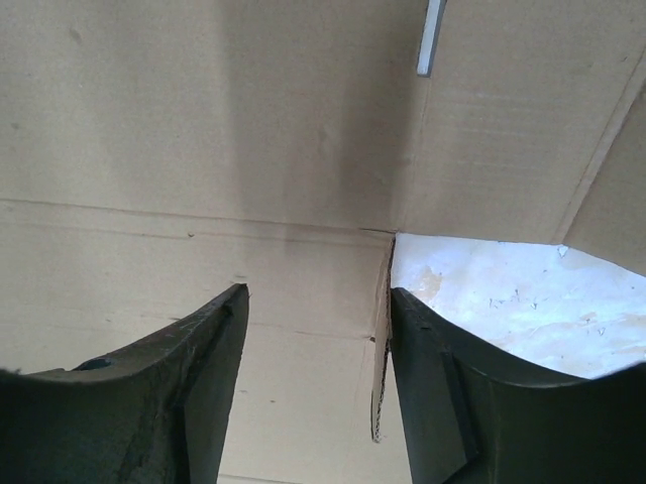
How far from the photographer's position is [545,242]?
0.157m

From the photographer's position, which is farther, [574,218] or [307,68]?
[574,218]

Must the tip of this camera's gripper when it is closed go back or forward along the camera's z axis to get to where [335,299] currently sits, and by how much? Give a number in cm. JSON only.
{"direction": "forward", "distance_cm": 3.5}

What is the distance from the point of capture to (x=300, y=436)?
0.257 meters

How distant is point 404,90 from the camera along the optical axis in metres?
0.128

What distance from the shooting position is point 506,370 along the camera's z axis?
73mm

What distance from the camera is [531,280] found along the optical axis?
0.555ft

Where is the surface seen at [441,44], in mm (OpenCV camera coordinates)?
(36, -61, 119)

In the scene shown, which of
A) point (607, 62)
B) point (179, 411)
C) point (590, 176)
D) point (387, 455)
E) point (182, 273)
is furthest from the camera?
point (387, 455)

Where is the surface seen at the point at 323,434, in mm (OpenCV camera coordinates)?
(0, 122, 254)

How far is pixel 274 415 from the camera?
0.806ft

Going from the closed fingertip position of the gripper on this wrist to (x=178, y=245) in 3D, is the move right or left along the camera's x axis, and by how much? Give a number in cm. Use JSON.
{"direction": "left", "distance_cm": 5.9}

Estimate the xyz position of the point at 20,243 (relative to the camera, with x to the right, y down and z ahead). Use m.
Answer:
(-0.138, -0.001, 0.178)

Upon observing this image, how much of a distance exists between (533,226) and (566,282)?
0.036 meters

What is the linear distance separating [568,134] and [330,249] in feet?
0.313

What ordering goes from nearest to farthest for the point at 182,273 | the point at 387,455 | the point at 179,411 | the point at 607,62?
the point at 179,411, the point at 607,62, the point at 182,273, the point at 387,455

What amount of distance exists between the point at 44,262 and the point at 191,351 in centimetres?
14.2

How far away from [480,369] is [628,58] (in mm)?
110

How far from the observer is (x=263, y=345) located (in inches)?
8.11

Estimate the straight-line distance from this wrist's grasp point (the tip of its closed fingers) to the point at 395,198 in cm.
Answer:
4.9

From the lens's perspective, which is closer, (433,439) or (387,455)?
(433,439)

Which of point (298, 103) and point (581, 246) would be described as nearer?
point (298, 103)

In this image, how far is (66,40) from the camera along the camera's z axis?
126 millimetres

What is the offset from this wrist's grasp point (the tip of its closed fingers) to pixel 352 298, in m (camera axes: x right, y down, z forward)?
(0.017, 0.005, 0.033)

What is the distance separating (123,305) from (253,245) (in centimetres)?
8.1

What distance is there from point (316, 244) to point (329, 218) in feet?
0.047

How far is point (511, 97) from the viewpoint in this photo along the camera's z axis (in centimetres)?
12.6
